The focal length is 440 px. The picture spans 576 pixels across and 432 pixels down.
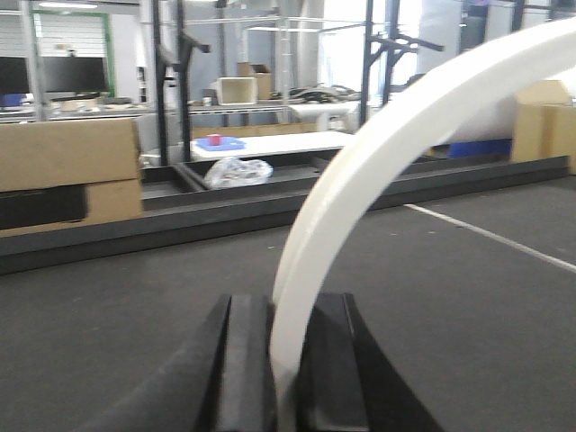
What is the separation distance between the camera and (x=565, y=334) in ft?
2.210

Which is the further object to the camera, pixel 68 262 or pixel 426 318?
pixel 68 262

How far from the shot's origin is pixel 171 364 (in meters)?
0.086

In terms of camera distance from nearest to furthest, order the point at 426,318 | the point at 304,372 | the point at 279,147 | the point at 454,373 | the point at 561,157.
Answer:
the point at 304,372, the point at 454,373, the point at 426,318, the point at 561,157, the point at 279,147

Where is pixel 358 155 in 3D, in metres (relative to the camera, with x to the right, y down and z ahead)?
(0.018, -0.009, 0.097)

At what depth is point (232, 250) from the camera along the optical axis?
96.9cm

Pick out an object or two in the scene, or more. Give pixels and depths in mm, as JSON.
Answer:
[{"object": "PVC pipe", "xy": [378, 162], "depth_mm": 93}]

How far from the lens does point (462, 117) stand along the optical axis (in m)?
0.089

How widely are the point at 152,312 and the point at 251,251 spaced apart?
28.2 cm

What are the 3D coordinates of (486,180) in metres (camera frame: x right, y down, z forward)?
(0.651, -0.047, 1.395)

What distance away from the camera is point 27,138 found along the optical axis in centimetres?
80.6

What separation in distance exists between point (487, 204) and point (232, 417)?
1339 mm

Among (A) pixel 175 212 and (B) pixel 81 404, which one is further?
(A) pixel 175 212

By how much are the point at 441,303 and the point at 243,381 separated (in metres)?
0.752

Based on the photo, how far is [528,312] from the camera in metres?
0.735

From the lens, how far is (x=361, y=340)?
9.4 centimetres

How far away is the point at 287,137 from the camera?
2760mm

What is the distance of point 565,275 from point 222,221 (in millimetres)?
693
